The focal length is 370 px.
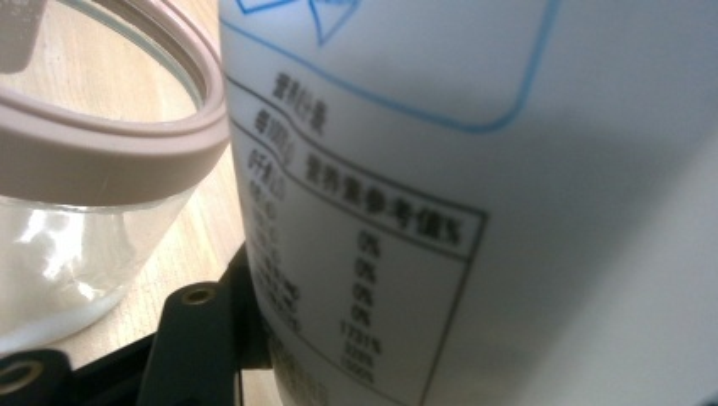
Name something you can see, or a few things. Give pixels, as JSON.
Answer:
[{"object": "pouch", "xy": [473, 185]}]

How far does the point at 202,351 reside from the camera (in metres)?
0.063

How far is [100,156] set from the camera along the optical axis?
62 millimetres

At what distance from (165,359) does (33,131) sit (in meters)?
0.041

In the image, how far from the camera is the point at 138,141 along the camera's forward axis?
0.066m

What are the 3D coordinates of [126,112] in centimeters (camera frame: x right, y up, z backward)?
(-12.1, 4.7, -19.0)

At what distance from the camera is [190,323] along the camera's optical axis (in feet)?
0.226

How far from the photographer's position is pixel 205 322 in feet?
0.228

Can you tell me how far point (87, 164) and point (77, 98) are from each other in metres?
0.150

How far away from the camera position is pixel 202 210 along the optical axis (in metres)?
0.184

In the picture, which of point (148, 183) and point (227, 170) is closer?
point (148, 183)

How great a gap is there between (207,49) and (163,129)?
0.130 feet

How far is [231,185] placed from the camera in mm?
208

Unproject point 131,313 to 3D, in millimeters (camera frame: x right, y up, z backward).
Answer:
(-83, -41, -134)

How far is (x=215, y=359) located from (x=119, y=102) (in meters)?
0.183

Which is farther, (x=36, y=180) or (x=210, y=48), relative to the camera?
(x=210, y=48)

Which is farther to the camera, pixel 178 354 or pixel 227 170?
pixel 227 170

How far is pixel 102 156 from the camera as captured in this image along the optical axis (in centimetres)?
6.2
